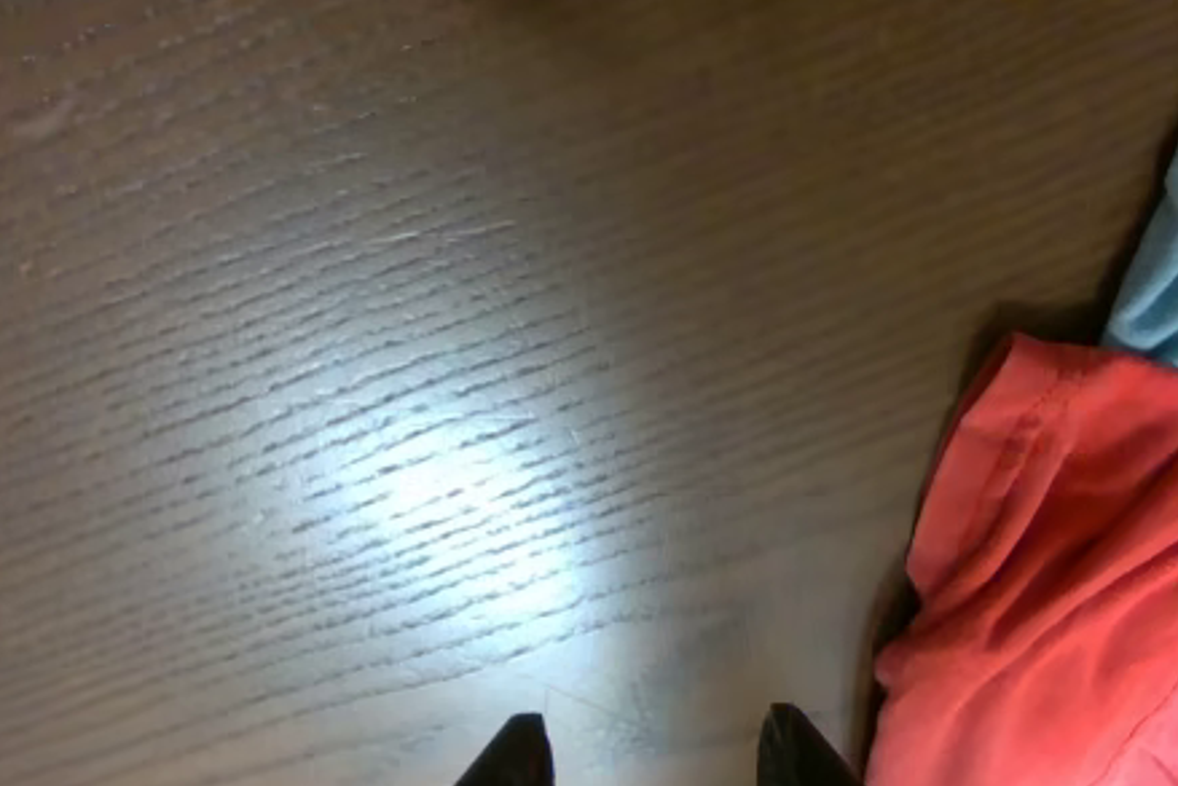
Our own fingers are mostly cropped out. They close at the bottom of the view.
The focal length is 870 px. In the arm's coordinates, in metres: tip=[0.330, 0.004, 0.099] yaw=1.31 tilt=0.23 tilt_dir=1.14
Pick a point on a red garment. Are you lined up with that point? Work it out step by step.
Red garment: pixel (1168, 519)
Where the gripper would land: (536, 395)
Gap right in the picture: about 0.149 m
Gap up in the picture: about -0.033 m
Picture right, in the arm's axes = (cos(yaw), sin(yaw)) = (cos(1.31), sin(1.31)) = (0.258, 0.966)
Picture up, in the arm's axes = (-sin(yaw), cos(yaw)) = (-0.966, 0.258)
Move = gap right * picture right + gap up * picture up = 0.149 * (0.258, 0.966) + (-0.033) * (-0.966, 0.258) = (0.070, 0.135) m
Target = tip + move = (0.330, 0.004) + (0.070, 0.135) = (0.400, 0.139) m
Distance to move = sqrt(0.070^2 + 0.135^2) = 0.152 m
Lined up (within 0.02 m)? 0.152 >= 0.02, so no
